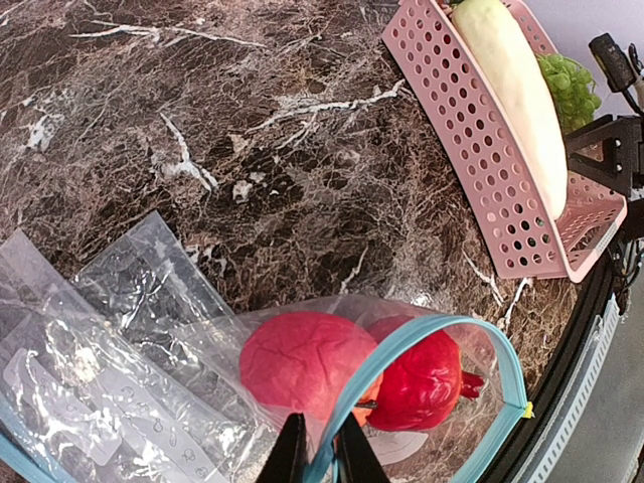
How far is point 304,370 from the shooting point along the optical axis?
0.444 ft

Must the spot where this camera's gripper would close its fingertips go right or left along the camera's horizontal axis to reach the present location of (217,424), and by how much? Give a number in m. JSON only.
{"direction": "left", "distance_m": 0.062}

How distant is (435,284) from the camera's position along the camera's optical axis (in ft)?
0.88

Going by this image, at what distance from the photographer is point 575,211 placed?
0.35 metres

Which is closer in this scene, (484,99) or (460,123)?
(484,99)

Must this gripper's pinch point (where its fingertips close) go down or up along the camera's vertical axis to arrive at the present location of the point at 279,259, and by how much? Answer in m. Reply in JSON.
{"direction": "up", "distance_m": 0.043}

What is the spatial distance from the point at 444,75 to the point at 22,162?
334mm

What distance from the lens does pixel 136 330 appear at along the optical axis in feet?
0.61

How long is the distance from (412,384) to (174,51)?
0.899 feet

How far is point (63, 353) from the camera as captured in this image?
16.8 centimetres

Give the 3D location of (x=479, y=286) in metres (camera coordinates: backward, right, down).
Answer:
(-0.283, 0.149, 0.039)

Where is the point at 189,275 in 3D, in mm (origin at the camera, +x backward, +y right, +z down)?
(-205, -77, 20)

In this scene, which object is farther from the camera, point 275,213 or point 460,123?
point 460,123

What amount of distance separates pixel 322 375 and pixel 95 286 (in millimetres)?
151

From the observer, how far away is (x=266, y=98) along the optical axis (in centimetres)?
24.7

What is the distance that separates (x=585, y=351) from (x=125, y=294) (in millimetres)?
498

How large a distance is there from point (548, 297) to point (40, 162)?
1.587ft

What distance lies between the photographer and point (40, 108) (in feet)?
0.61

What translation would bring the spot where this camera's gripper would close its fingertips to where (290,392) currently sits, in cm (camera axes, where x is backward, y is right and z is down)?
(-4.2, -1.2, 0.8)

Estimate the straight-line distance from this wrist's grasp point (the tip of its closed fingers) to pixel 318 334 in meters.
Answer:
0.06

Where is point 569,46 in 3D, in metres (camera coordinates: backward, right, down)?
(-0.461, 0.492, -0.376)

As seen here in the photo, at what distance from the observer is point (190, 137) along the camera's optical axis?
222 millimetres

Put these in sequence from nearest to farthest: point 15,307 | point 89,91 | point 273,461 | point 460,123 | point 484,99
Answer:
point 273,461, point 15,307, point 89,91, point 484,99, point 460,123

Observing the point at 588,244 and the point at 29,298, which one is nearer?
the point at 29,298

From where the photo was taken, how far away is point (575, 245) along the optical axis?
267 mm

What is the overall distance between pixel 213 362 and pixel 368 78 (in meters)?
0.26

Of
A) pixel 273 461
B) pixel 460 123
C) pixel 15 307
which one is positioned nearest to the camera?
pixel 273 461
